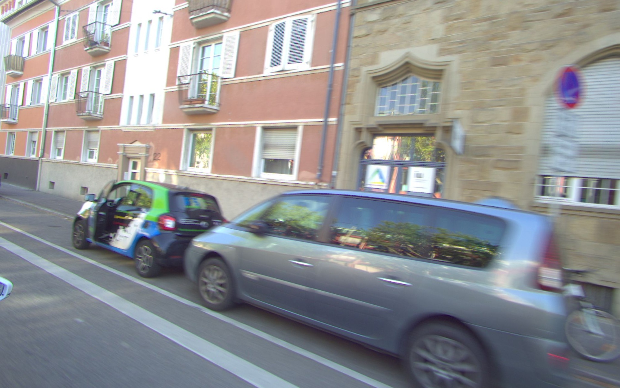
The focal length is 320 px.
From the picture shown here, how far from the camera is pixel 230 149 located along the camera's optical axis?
1054 centimetres

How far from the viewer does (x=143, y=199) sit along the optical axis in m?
5.78

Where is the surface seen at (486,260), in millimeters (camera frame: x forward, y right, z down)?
(2607, 1434, 455)

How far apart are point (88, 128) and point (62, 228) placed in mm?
8987

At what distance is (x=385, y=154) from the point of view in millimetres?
10710

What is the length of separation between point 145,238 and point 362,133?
563cm

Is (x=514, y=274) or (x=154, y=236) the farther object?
(x=154, y=236)

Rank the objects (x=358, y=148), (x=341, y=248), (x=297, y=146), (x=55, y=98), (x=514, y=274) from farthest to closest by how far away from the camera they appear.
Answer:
(x=55, y=98) > (x=297, y=146) > (x=358, y=148) > (x=341, y=248) > (x=514, y=274)

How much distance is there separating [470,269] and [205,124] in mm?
10431

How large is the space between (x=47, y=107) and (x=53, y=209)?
996 cm

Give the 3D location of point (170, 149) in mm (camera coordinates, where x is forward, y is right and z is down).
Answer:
(12277, -5418, -1963)

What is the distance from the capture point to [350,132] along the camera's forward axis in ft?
27.3

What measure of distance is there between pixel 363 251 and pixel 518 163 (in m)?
4.92

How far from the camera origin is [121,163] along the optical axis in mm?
13851

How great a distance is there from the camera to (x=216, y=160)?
10866 millimetres

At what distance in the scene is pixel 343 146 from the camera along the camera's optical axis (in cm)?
838

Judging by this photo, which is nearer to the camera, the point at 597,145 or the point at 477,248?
the point at 477,248

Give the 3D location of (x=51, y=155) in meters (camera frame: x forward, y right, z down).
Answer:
(18.03, -14.69, -2.58)

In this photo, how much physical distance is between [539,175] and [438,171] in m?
1.95

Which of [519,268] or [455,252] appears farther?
[455,252]

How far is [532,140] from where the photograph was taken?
6.26 metres

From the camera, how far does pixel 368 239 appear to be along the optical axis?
3026 millimetres

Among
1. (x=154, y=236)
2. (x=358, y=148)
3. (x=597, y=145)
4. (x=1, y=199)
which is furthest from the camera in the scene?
(x=1, y=199)
